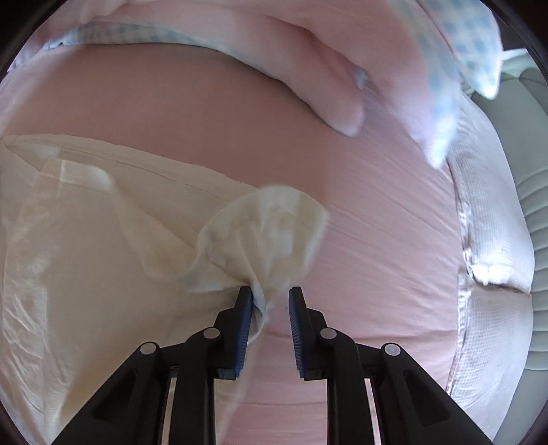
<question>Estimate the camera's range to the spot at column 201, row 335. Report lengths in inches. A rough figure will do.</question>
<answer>roughly 3in</answer>
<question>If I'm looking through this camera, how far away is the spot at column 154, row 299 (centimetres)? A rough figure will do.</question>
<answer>roughly 12cm</answer>
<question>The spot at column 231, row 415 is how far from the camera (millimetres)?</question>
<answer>roughly 113mm</answer>
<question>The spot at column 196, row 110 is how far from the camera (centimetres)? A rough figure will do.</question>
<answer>roughly 16cm</answer>
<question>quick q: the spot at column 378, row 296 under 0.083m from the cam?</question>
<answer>no</answer>
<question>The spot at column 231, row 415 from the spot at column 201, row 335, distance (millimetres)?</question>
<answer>roughly 106mm</answer>
